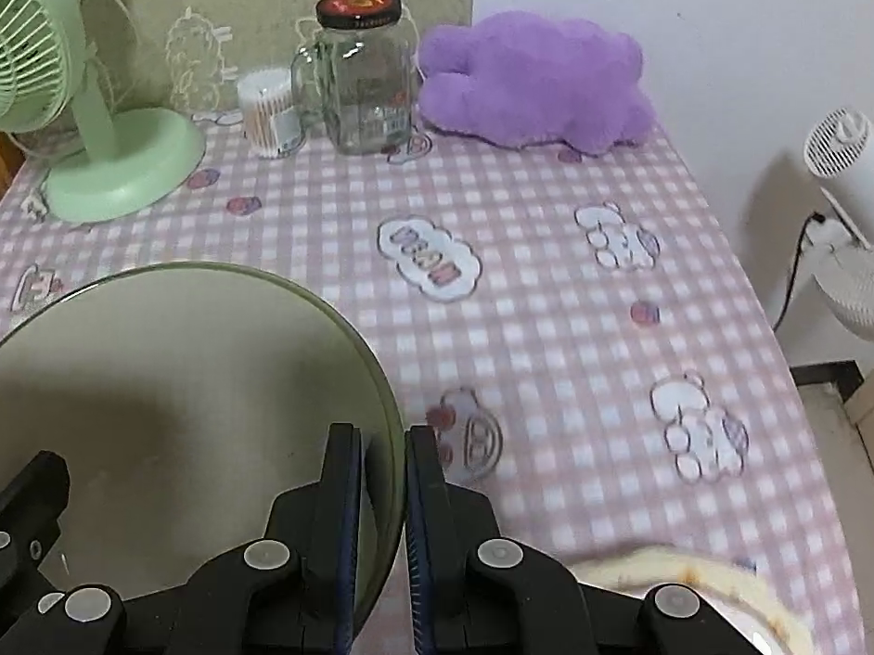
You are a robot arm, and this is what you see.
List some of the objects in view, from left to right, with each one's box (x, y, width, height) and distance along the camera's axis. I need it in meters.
cotton swab container: [237, 68, 66, 91], 0.495 m
purple plush toy: [418, 12, 237, 143], 0.480 m

